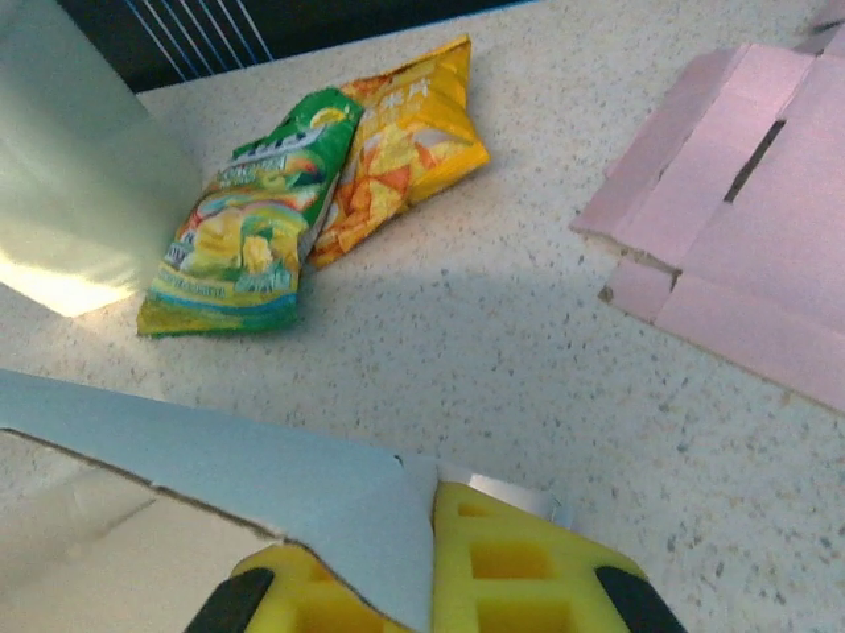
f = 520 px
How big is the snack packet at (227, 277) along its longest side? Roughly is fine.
Around 170 millimeters
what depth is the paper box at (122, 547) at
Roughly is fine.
Around 229 millimeters
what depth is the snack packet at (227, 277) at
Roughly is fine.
Around 295 millimeters
